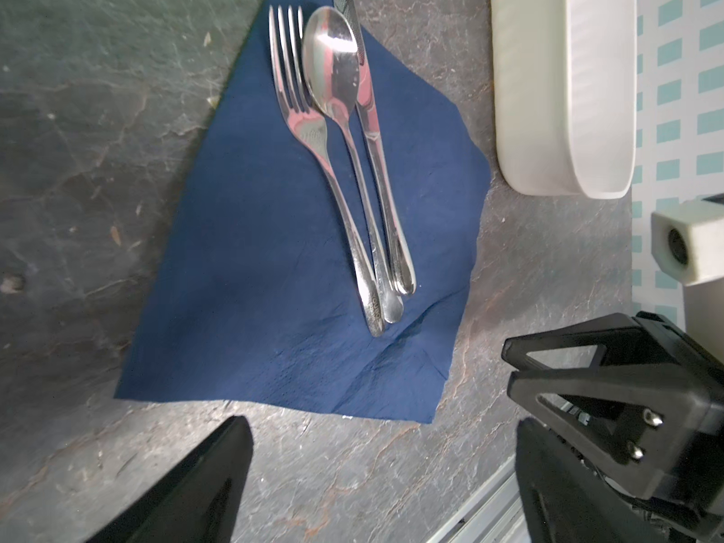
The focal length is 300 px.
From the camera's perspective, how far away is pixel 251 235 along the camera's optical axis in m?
0.15

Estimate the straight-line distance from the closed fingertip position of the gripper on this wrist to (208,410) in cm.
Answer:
8.9

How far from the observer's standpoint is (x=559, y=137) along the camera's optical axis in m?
0.20

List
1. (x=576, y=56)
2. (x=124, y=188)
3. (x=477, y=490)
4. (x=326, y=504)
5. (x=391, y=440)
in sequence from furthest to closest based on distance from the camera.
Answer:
(x=576, y=56)
(x=477, y=490)
(x=391, y=440)
(x=326, y=504)
(x=124, y=188)

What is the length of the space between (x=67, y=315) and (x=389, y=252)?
14.9 cm

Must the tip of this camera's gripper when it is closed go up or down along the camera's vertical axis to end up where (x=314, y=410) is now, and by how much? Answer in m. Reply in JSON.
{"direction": "down", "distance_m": 0.020}

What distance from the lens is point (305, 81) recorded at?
156mm

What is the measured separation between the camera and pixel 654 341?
162 mm

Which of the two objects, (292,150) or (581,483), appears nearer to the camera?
(581,483)

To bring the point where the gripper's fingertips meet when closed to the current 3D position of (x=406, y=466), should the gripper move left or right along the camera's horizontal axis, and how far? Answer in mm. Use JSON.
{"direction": "right", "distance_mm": 26}

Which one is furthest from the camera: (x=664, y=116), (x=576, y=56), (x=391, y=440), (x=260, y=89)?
(x=664, y=116)

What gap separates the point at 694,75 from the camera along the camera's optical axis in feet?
1.47

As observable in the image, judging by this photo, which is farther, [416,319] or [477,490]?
[477,490]

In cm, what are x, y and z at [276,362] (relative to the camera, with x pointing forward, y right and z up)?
(15.7, -4.2, -4.2)

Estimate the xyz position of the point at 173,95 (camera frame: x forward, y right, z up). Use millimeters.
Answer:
(129, -78, 69)

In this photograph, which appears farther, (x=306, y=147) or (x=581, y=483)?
(x=306, y=147)

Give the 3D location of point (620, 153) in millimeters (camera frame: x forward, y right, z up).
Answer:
(292, 266, 114)

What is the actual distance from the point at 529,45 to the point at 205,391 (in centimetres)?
29.2

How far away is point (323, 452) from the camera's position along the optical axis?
0.18 m

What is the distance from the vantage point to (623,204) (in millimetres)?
475

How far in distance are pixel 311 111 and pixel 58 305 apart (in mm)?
130

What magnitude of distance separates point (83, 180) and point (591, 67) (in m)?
0.43

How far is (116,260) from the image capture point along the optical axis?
0.12 meters

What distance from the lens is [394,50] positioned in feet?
0.63

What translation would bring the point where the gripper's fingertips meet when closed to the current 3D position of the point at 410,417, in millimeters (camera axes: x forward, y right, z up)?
(114, 29, -45)

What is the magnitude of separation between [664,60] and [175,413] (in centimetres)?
79.0

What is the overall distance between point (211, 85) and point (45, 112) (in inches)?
2.23
